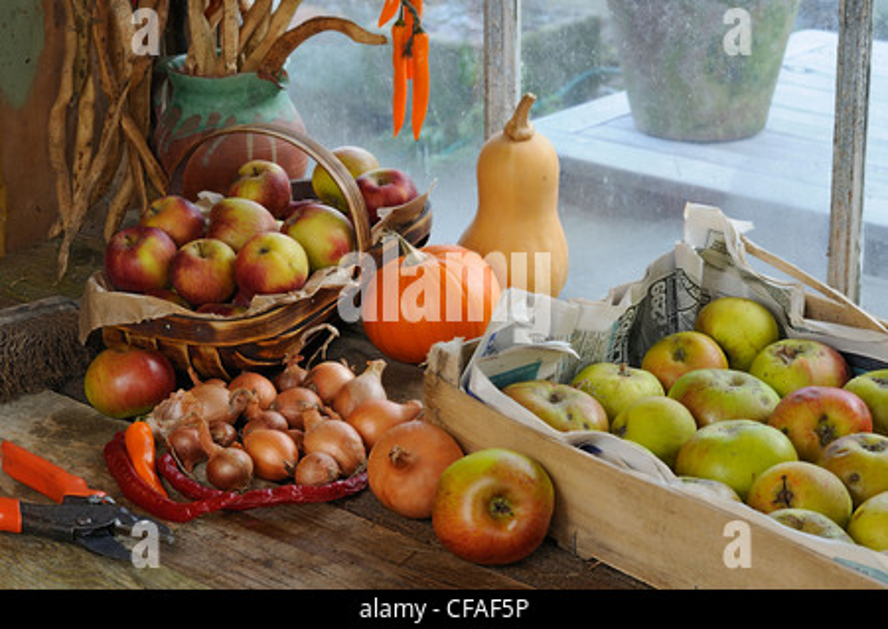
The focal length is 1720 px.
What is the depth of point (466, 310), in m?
1.733
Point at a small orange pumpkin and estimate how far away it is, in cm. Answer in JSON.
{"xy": [427, 300], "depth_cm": 173.0}
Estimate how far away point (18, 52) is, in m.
2.030
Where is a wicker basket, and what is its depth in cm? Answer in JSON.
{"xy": [273, 322], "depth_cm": 167.8}
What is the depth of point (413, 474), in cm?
148.4
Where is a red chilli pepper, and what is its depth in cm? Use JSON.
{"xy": [148, 491], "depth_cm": 152.3}
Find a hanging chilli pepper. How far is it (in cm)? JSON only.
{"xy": [399, 73], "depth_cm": 190.5}
